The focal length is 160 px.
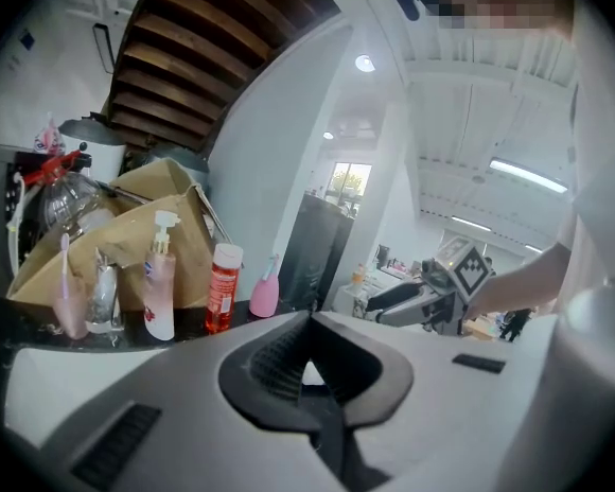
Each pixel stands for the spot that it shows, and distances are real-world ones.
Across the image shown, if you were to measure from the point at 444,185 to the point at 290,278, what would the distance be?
13.638 ft

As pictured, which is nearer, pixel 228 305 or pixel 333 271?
pixel 228 305

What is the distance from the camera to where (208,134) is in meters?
1.538

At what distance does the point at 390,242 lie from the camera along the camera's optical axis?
510.5cm

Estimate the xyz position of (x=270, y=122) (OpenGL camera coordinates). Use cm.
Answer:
(-27.7, 91.8, -98.1)

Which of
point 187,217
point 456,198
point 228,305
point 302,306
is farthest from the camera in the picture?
point 456,198

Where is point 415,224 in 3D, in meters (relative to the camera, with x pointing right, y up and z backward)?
(4.030, 0.772, -5.260)

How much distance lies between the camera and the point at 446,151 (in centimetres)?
188.5

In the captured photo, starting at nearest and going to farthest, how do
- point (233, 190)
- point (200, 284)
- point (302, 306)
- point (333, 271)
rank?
point (200, 284) < point (233, 190) < point (302, 306) < point (333, 271)

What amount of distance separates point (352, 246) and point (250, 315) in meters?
1.214

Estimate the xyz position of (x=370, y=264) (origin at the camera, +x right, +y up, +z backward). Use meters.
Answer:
(0.610, -0.185, -1.483)

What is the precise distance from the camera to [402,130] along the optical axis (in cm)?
121.2

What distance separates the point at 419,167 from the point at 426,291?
3.511 m

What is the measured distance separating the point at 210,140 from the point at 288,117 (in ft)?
5.352

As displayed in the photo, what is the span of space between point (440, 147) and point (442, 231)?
405.5 centimetres

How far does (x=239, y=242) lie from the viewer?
1049mm

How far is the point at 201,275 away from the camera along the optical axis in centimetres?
36.0

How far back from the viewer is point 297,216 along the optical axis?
104.7 cm

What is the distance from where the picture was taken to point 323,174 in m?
2.988

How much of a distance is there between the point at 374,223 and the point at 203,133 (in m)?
2.229

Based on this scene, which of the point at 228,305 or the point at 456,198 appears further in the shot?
the point at 456,198

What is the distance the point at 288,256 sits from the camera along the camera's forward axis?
1.106 meters

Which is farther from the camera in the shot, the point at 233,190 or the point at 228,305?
the point at 233,190
